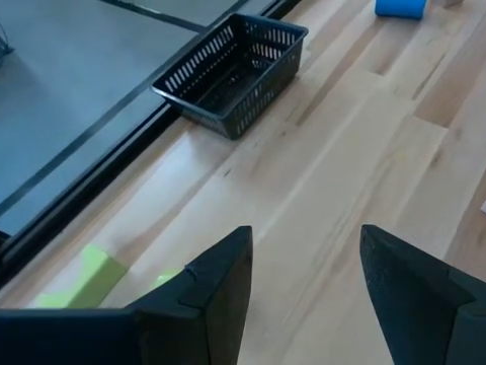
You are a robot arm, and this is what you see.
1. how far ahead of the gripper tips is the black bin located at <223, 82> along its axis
34.0 cm forward.
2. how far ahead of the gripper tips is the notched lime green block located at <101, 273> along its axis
13.6 cm forward.
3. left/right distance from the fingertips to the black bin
8.5 cm left or so.
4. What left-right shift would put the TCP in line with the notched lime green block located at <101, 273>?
My estimate is 16.2 cm left.
